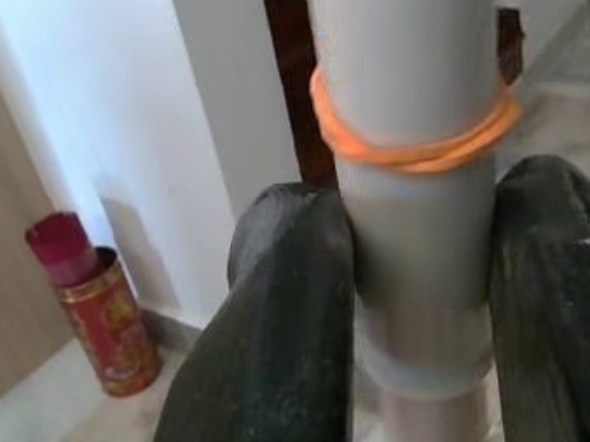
Input: Distance of the white broom handle at <407, 100> from the lens, in cm? Tell me briefly.
Output: 7.5 cm.
Input: Work out how far the spot at <379, 329> is from the camera's viewpoint. I need it in cm. Tell me briefly.
Output: Approximately 9.9 cm.
Input: Can you tell if the spot at <451, 89> is more than 10 cm away from the camera? (Y/N)
Output: N
Input: Tell me how far into the scene the spot at <416, 191> sits, measured from the camera. I need it in cm. Answer in a sentence.
Output: It's about 8.1 cm away.
Input: The spot at <93, 430> vs the spot at <257, 109>: is the first one nearer the camera? (Y/N)
Output: N
Input: Give me the range from the camera to the spot at <170, 236>. I need it in cm. Tell me briefly.
Output: Looks like 110.0 cm.
